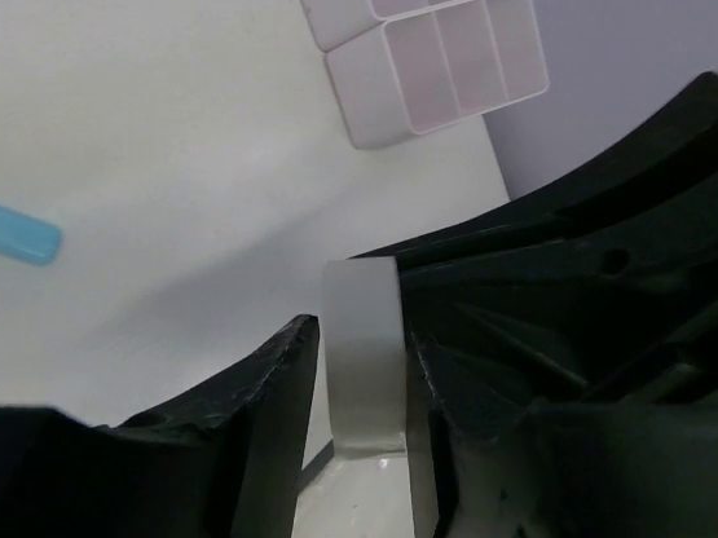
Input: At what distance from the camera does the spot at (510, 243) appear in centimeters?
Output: ~14.9 cm
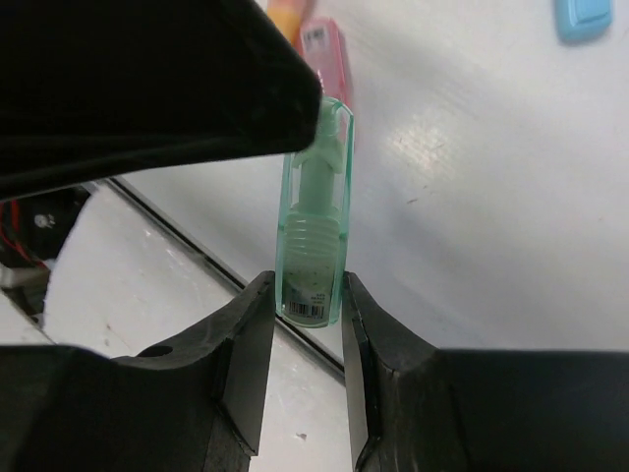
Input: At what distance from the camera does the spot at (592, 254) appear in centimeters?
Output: ~20.5 cm
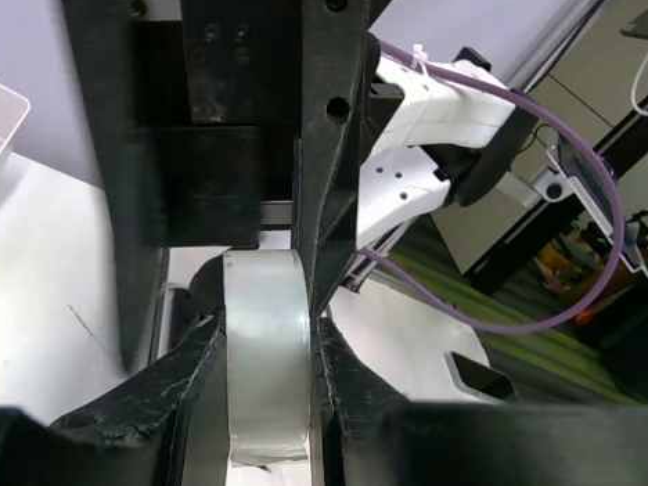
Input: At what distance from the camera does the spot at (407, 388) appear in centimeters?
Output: ~76.1 cm
